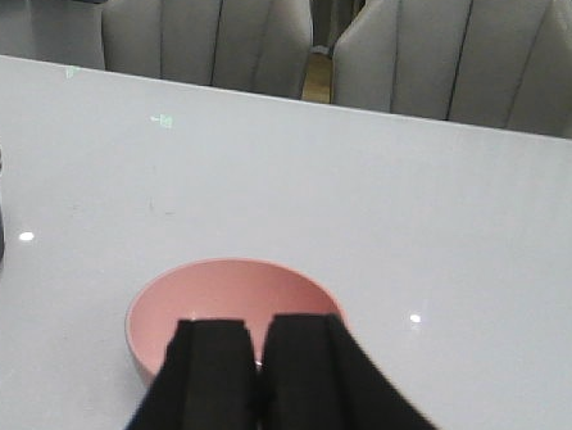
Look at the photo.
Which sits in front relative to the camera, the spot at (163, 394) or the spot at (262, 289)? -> spot at (163, 394)
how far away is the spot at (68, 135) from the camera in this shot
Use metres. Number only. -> 0.764
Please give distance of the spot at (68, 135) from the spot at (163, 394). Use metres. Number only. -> 0.731
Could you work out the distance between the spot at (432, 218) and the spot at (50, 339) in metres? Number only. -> 0.388
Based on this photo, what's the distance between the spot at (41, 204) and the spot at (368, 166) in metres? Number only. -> 0.373
